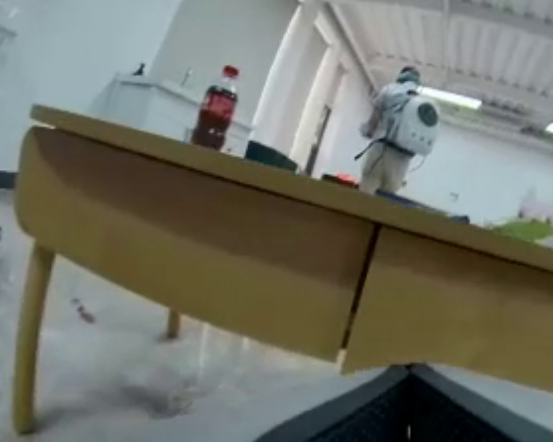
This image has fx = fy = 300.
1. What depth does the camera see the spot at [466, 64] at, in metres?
3.633 metres
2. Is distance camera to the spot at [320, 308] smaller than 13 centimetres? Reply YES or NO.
NO
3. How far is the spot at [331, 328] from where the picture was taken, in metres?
0.209 metres
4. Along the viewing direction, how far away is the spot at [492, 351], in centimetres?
16.0 centimetres
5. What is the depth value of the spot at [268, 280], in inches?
8.7 inches
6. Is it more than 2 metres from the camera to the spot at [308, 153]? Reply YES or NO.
YES
